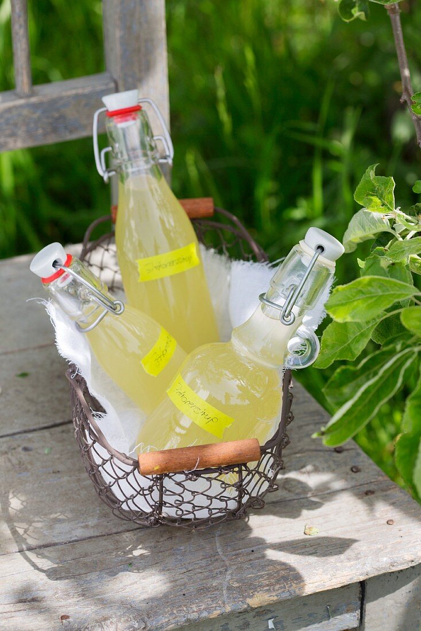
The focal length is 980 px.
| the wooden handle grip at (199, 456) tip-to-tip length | 7.8 cm |
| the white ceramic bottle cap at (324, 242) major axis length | 2.8 cm |
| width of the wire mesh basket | 15.5 cm |
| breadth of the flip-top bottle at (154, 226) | 6.2 cm |
